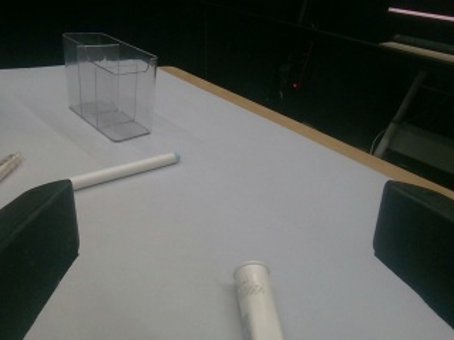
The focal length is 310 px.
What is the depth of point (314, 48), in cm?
202.4
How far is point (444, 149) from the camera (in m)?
1.463
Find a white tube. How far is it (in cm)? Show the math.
Location: (261, 326)
Endpoints: (240, 305), (272, 299)
Apparent size = sqrt((272 - 240)^2 + (305 - 299)^2) = 33 px
Real size: about 2.1 cm
Depth = focal length * real size / apparent size = 310 * 2.1 / 33 = 19.7 cm
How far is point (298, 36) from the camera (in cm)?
117.2
